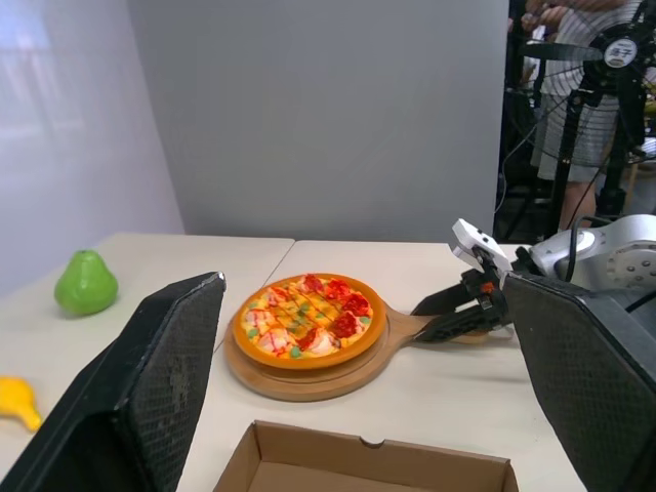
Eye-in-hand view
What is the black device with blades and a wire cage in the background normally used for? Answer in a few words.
Blowing air to cool people

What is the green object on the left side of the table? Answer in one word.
Pear

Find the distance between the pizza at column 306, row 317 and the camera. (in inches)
17.3

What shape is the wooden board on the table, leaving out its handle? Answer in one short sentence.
The wooden board is round.

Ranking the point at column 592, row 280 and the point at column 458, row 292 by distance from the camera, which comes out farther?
point at column 458, row 292

